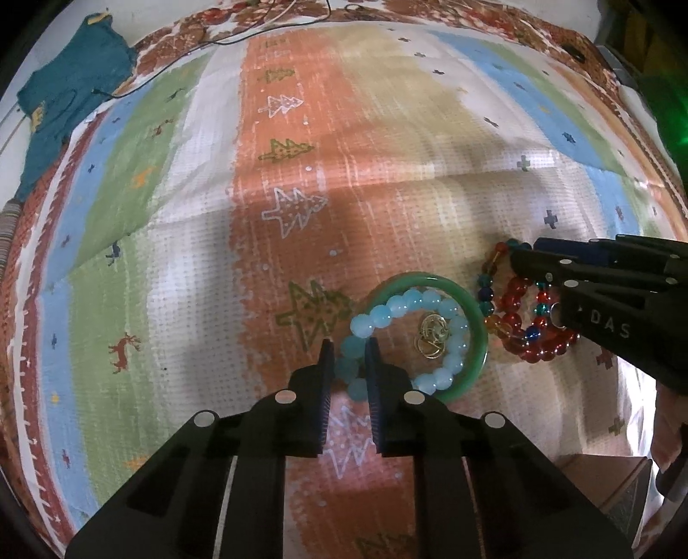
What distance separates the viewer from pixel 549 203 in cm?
16.3

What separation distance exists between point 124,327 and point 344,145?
0.205 m

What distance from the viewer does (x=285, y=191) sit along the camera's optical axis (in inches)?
6.42

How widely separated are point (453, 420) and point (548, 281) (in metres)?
0.105

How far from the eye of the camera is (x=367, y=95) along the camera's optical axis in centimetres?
20.5

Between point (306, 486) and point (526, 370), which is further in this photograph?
point (526, 370)

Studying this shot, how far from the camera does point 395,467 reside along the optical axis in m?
0.112

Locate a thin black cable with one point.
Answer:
[172, 63]

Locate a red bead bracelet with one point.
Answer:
(523, 318)

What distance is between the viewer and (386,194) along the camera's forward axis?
16.3cm

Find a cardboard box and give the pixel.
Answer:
(602, 477)

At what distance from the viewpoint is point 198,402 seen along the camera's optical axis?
116mm

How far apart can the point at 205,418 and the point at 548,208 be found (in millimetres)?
247

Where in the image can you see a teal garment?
(65, 95)

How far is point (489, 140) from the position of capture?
182mm

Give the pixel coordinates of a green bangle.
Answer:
(475,310)

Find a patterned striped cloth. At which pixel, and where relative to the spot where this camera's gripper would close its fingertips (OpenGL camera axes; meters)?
[301,194], offset (-0.030, 0.093, -0.032)

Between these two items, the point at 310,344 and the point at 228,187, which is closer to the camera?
the point at 310,344

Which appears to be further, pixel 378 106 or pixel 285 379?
pixel 378 106

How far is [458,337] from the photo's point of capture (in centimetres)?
13.4

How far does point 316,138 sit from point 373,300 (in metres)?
0.135

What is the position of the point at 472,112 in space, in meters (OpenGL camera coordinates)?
(0.120, 0.168, -0.197)

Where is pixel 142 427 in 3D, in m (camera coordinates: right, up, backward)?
(-0.129, -0.090, -0.108)
